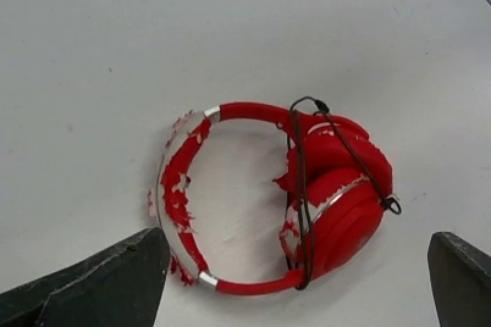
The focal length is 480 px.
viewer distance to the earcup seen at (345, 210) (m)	0.36
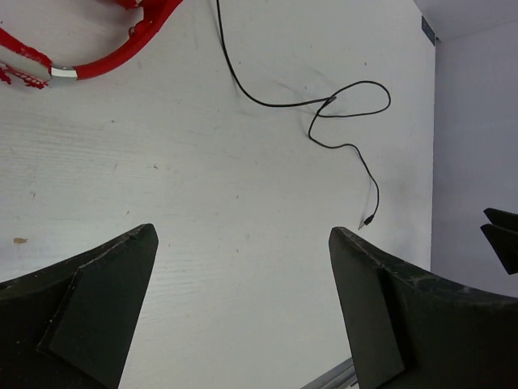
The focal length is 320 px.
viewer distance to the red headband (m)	0.18
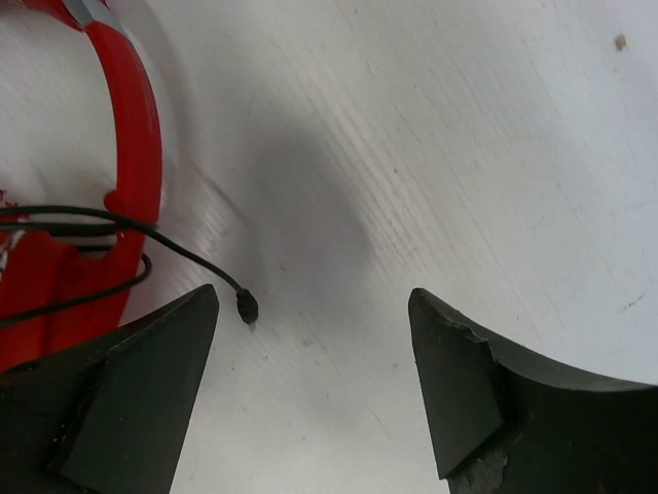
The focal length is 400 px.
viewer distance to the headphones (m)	0.13
